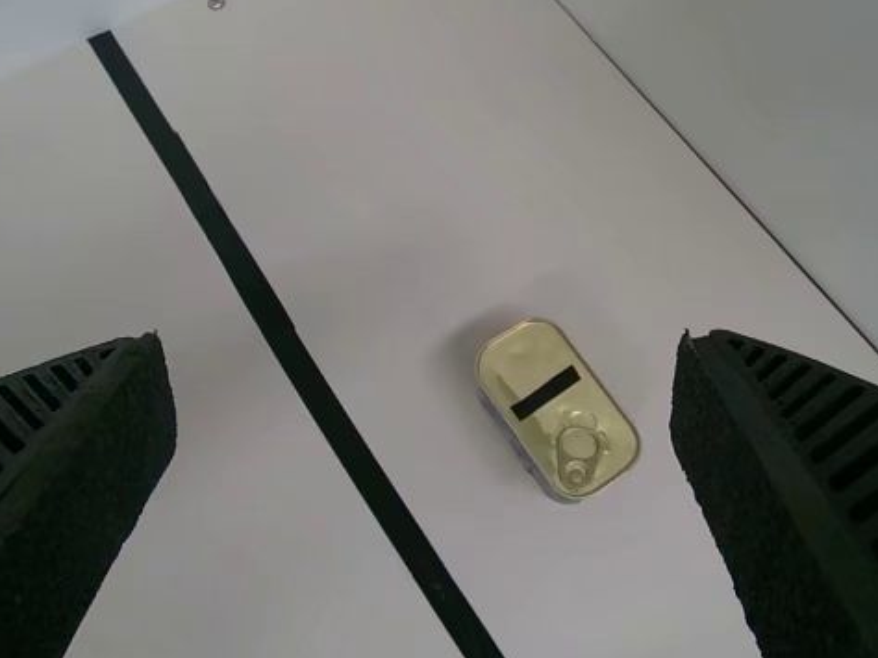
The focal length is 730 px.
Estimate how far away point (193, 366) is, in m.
0.451
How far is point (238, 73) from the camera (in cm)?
53.8
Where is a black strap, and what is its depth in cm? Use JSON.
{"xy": [265, 308], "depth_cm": 46.7}
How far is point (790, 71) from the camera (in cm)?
41.6
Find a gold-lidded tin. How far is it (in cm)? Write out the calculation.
Pixel: (575, 442)
Opposite edges: (496, 336), (606, 483)
Span in the image = √((606 - 496)² + (483 - 336)²) = 184 px
True span ≈ 10.0 cm
Distance from the camera = focal length · true span / span in the image = 730 · 10.0 / 184 = 39.7 cm
